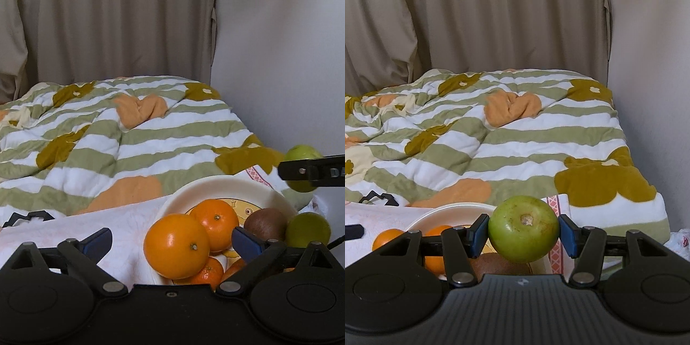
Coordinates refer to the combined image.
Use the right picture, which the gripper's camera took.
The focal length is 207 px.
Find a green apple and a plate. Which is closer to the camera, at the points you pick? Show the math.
Green apple: at (523, 232), depth ≈ 11.5 cm
Plate: at (453, 208), depth ≈ 25.0 cm
Compare the depths: 11.5 < 25.0
Answer: green apple
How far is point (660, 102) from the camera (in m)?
0.58
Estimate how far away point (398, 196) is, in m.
0.48
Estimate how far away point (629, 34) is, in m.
0.67
